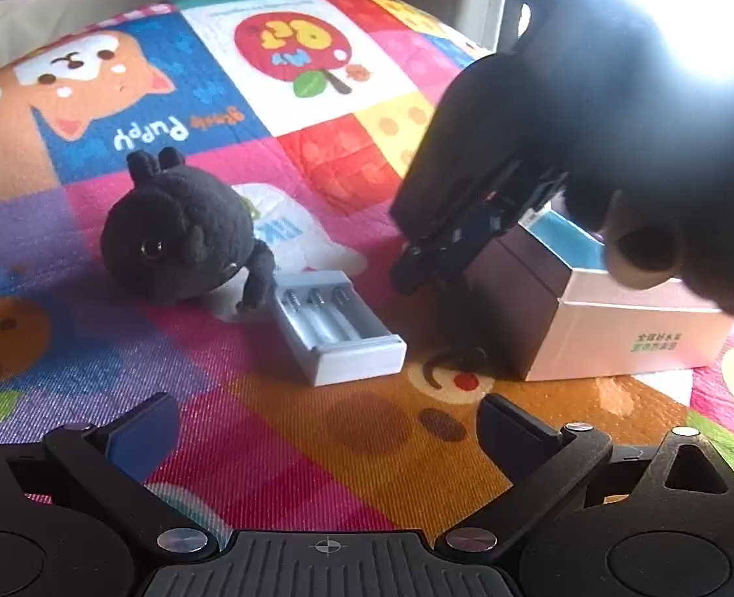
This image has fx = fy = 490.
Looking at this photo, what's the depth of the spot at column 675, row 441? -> It's about 8.9 centimeters away.
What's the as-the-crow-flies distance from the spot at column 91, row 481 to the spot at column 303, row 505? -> That's roughly 10.4 centimeters.
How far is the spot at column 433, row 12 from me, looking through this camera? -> Somewhere near 80.5 centimeters.
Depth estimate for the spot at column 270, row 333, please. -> The depth is 25.1 centimeters.
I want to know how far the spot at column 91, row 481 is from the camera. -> 7.3 centimeters, roughly.
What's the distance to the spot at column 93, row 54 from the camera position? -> Somewhere near 34.6 centimeters.
